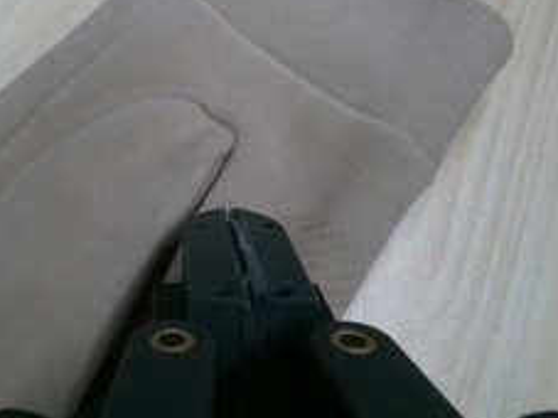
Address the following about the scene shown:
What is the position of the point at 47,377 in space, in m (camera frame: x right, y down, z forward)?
(-0.038, 0.028, 0.083)

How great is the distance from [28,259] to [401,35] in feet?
0.391

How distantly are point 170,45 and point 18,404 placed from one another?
86 mm

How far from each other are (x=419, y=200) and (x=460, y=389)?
4.6 cm

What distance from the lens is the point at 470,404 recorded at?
0.428 ft

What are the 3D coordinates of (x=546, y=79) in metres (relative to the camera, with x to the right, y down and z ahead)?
(0.079, -0.039, 0.179)

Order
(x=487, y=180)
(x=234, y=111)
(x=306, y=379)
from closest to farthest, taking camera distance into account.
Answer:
(x=306, y=379) → (x=234, y=111) → (x=487, y=180)

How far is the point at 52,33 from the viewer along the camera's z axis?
0.399ft

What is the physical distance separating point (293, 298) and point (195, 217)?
0.029 m

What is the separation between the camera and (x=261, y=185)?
0.386ft

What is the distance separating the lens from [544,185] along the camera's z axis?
16.3 centimetres

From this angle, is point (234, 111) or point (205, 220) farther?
point (234, 111)

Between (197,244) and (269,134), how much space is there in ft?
0.141

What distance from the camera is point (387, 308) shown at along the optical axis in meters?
0.130

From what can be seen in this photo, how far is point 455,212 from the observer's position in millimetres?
149

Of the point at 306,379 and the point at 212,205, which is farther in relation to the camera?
the point at 212,205

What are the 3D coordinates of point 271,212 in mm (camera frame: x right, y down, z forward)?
(-2, 1, 114)

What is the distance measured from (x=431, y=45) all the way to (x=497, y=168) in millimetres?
39

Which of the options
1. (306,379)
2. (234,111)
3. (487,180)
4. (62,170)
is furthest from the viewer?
(487,180)

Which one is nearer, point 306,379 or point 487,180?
point 306,379

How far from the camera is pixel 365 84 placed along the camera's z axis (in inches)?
5.60

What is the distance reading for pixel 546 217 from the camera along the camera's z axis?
0.159 metres

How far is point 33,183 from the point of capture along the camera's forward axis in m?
0.094
